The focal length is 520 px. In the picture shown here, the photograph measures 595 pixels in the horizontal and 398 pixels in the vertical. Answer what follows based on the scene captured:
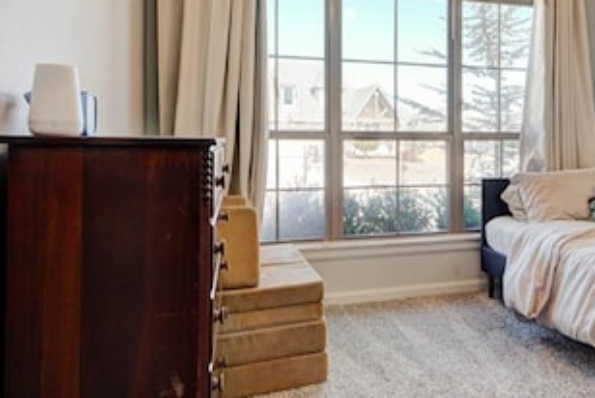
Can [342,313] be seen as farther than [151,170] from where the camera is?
Yes

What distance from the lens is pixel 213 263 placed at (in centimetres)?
145

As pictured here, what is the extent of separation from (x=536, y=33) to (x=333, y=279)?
221 centimetres

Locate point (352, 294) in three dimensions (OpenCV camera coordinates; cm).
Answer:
(39, 61, 345)

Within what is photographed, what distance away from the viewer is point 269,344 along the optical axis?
2.33 metres

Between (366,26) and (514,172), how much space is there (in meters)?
1.48

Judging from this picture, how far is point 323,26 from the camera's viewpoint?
11.1 ft

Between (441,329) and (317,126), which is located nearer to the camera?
(441,329)

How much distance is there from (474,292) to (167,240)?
2.77 m

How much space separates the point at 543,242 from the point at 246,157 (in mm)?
1752

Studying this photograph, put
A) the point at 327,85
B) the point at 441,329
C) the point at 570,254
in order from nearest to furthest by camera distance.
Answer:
the point at 570,254 → the point at 441,329 → the point at 327,85

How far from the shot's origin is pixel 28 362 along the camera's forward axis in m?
1.31

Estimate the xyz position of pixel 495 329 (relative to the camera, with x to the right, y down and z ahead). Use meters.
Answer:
(1.13, 0.74, 2.85)

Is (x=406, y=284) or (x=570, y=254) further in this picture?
(x=406, y=284)

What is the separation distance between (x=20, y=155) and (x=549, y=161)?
3.16 metres

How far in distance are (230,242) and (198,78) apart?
1.24 metres

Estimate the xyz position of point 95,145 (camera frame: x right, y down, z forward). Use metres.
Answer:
(-0.43, -0.13, 1.27)

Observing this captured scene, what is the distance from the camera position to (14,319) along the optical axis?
129cm

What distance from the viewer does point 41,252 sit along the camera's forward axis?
50.5 inches

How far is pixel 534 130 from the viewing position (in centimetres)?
343

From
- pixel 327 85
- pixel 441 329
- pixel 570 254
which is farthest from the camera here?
pixel 327 85

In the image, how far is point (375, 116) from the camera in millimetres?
3484

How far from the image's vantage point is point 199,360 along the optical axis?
1.33m
